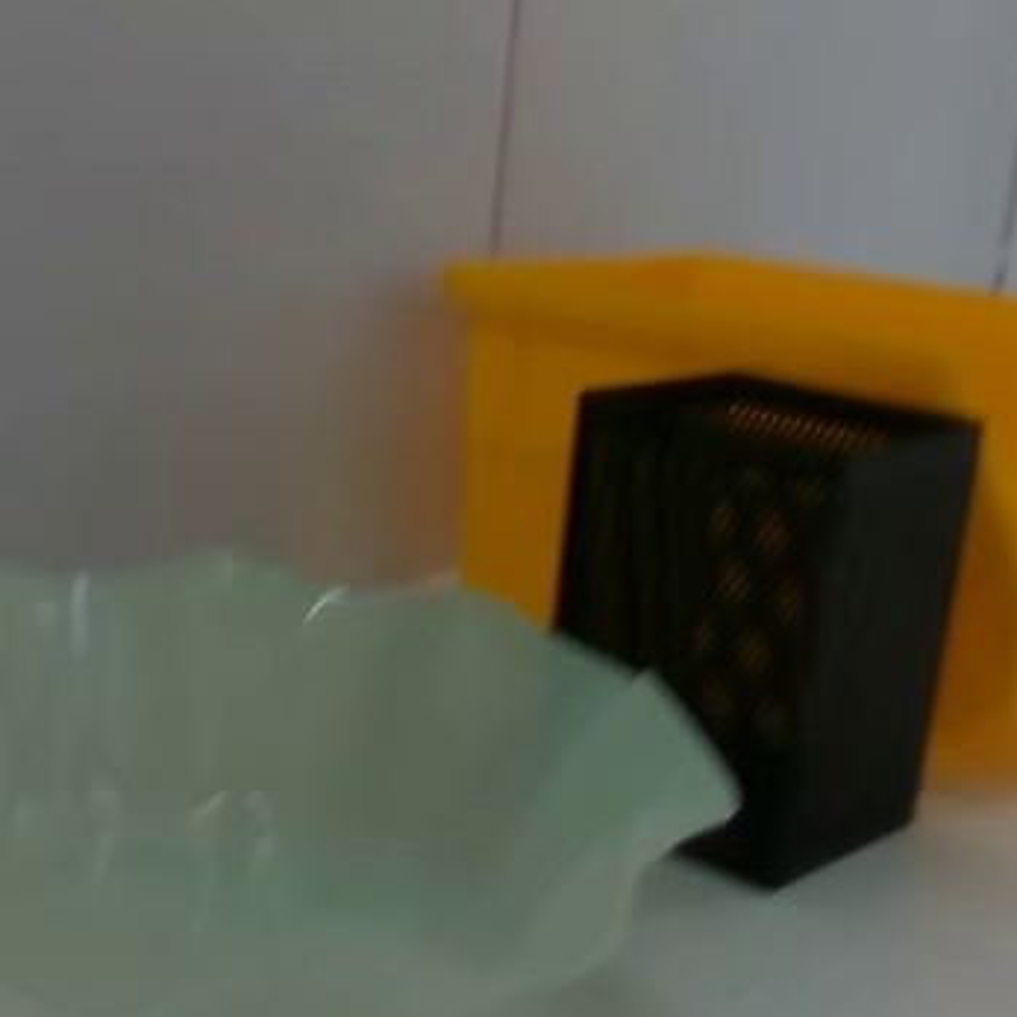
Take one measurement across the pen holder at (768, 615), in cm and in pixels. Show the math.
Real size ≈ 13.0 cm
Edges: (702, 861), (787, 384)
Size in pixels = sqrt((787 - 702)^2 + (861 - 384)^2) = 485 px
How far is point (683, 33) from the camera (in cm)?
70.5
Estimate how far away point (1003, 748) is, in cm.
53.5
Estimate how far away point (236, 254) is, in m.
0.569
